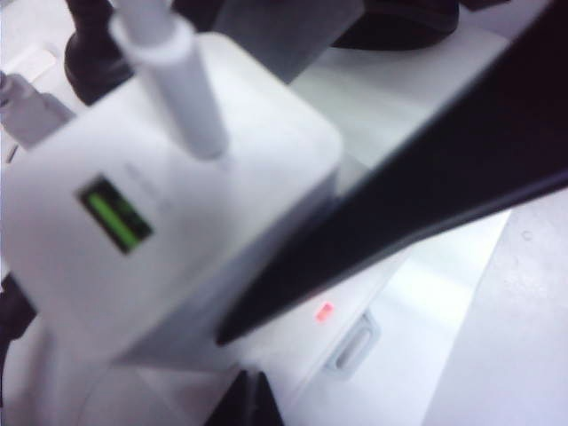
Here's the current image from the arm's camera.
Operator: Give the range difference of the spot at [446, 27] relative to the spot at [420, 254]. Report lengths in cm. Tell me briefly.
Robot: Roughly 6 centimeters farther from the camera.
Operator: How far is the spot at [46, 401] beyond the spot at [143, 171] as seen from the camera (cm)? Tell me briefly.
Robot: It's 7 centimeters farther away.
Operator: Give the depth of the spot at [454, 358] relative to the camera. Report lengths in cm. Tell me briefly.
Robot: Maybe 15 centimeters.
